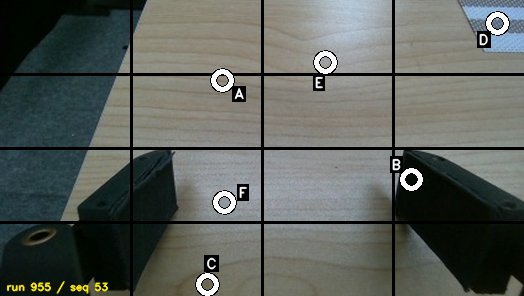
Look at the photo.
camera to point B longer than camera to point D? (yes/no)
no

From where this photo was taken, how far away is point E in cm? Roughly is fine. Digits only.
13

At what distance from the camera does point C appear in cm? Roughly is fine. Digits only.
9

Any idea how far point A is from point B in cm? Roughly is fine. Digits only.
9

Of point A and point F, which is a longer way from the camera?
point A

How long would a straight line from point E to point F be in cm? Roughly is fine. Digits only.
8

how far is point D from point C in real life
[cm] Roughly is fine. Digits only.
20

